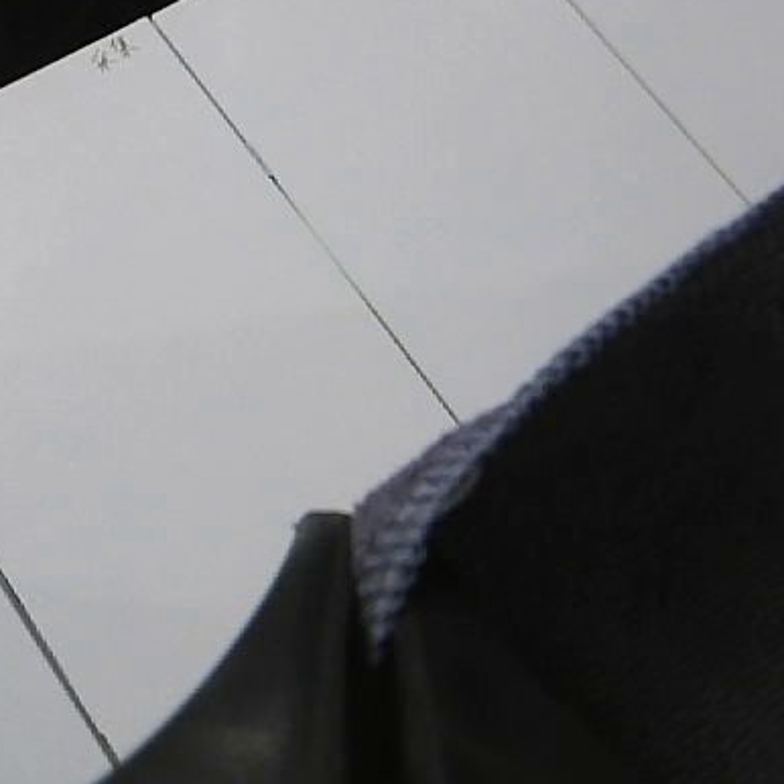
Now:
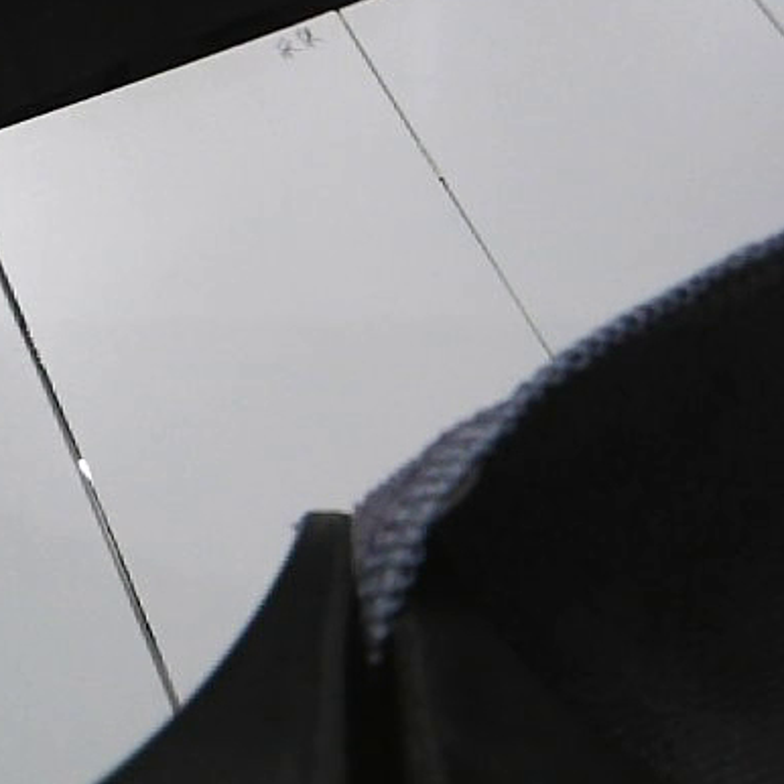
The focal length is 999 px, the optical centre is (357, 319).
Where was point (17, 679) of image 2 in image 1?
out of view
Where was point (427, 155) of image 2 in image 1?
[255, 156]
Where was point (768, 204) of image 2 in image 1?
[569, 169]
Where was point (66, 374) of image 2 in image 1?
out of view
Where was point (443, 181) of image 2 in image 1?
[275, 180]
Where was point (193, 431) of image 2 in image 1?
[63, 457]
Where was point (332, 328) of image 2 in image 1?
[184, 338]
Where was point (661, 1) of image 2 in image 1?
out of view
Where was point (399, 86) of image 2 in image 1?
[219, 89]
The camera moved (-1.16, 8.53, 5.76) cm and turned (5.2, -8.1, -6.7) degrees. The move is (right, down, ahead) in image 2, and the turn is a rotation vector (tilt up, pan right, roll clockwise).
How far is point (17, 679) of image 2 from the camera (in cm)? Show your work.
In image 1: out of view, so can't triangulate
Depth: about 76.3 cm
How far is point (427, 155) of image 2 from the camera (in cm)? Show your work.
In image 1: (255, 156)
Lens distortion: small
Without the rotation = (255, 156) rotated by (-5.2, 8.1, 6.7) degrees = (411, 246)
Disparity in y = 246 - 155 = 91 px
Pixels from centre = 246 - 319 = -73 px
Depth = (focal length * move down - pixels from centre * move ahead) / disparity = (999 * 8.53 - (-73) * 5.76) / 91 = (8521.47 - (-420.48)) / 91 = 8941.95 / 91 = 98.3 cm
